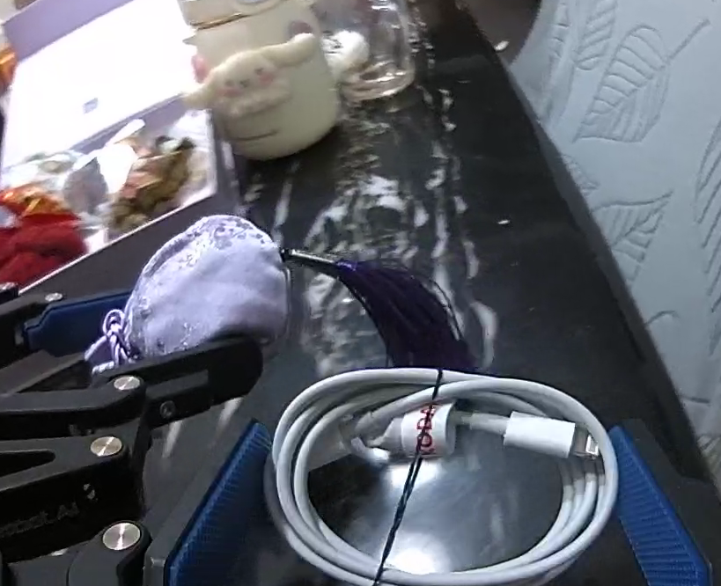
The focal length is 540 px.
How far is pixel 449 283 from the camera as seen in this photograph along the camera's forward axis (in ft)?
0.851

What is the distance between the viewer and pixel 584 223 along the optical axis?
0.873 feet

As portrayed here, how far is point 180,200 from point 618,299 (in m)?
0.268

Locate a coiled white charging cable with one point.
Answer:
(451, 487)

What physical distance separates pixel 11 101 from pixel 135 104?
195 millimetres

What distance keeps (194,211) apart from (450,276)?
0.136 meters

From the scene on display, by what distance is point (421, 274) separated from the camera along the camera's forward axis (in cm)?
26.9

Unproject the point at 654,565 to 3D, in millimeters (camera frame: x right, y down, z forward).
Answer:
(50, 49, 76)

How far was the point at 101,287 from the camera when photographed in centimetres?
27.7

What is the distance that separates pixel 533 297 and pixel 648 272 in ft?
0.573

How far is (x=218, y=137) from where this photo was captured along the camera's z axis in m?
0.363

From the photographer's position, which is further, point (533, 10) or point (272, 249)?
point (533, 10)

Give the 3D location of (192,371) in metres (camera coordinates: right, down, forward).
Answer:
(-0.047, 0.022, 0.146)

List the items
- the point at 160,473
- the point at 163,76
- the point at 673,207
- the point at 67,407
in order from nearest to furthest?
the point at 67,407, the point at 160,473, the point at 673,207, the point at 163,76

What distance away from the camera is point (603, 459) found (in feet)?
0.334

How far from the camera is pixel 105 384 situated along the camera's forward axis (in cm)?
12.4

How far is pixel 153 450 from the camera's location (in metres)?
0.234

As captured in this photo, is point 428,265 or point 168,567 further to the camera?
point 428,265
